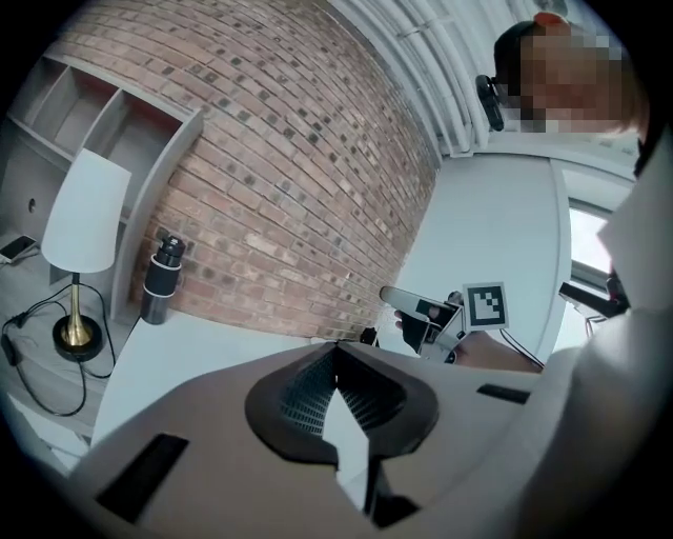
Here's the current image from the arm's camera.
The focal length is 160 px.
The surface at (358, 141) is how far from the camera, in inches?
26.1 inches

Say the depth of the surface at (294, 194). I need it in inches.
22.5 inches

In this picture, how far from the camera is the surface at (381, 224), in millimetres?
921 millimetres

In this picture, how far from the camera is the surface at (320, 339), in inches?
32.8 inches

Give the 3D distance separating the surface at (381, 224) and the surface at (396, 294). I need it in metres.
0.777 metres

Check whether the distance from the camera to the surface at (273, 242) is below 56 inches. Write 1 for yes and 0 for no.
1

